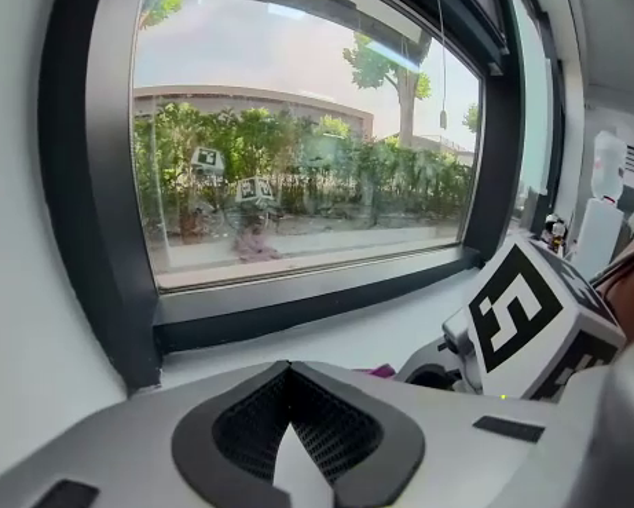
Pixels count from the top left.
i need the depth for the point at [114, 112]

approx. 12.0 cm

If you measured straight from the point at [114, 112] to the point at [402, 114] with a ruler, what would you get?

approx. 49.0 cm

what is distance of the point at [402, 114] to the camera

approx. 39.3 cm

How far would I have to move to get from the point at [191, 113] to the point at [197, 231] in a straight line?

approx. 17.2 cm

what depth is the point at [194, 397] at

approx. 5.9 cm

Find the depth of the point at [191, 113].

approx. 22.1 cm

In this picture, how far from the camera is the point at [197, 231]?

approx. 28.0 cm

